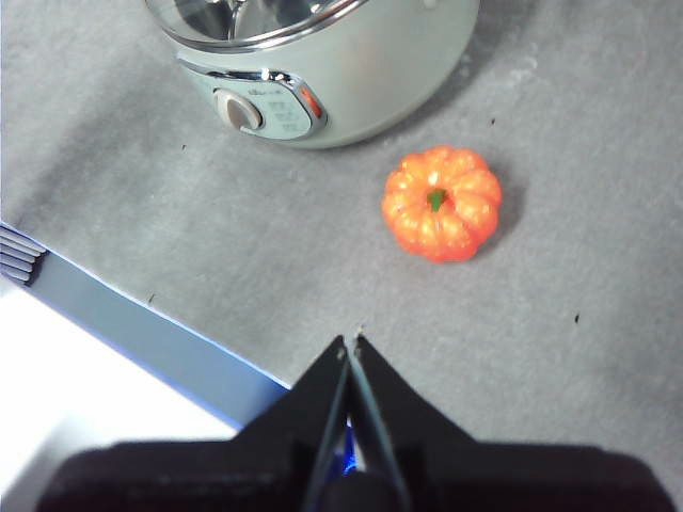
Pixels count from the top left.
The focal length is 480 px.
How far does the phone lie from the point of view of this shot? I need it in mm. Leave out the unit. phone not found
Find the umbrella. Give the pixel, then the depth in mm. not visible
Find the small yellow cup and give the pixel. not found
